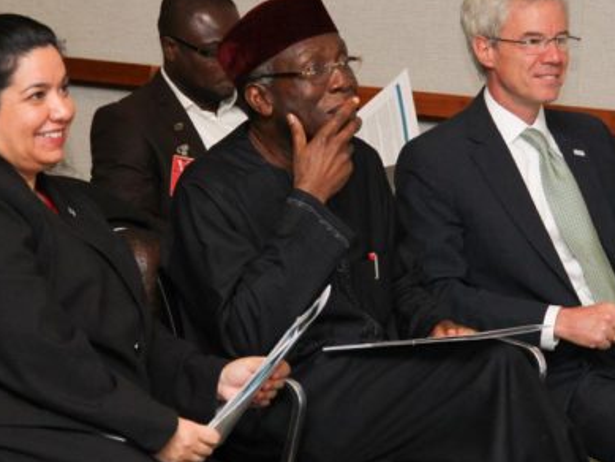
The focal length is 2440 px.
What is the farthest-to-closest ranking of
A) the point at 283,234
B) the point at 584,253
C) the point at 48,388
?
the point at 584,253, the point at 283,234, the point at 48,388

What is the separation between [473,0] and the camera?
21.0 feet

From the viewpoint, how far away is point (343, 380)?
17.2 feet

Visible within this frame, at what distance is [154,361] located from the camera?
5.04 metres

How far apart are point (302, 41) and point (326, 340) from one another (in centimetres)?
70

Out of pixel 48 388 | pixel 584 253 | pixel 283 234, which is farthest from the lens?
pixel 584 253

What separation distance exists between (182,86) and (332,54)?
6.68 ft

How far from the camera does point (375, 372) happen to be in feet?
17.2

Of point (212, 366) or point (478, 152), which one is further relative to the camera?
point (478, 152)

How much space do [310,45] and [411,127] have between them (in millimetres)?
1621

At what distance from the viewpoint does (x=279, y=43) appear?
5.54m

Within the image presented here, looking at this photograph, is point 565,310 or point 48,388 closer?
point 48,388

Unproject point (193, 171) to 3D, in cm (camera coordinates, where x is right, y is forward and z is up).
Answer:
(-26, 550, 13)

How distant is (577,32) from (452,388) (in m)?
3.71

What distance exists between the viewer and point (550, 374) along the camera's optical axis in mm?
5914

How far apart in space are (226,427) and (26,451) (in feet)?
1.55

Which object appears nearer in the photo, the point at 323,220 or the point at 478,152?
the point at 323,220

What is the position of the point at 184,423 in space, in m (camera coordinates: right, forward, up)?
(-0.23, 4.47, -0.35)

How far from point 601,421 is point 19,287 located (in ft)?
5.82

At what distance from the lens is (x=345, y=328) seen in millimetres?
5402

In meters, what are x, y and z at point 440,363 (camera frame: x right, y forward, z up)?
(0.28, 5.19, -0.28)

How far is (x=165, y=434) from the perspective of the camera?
4395 millimetres

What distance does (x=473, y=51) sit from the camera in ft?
21.0
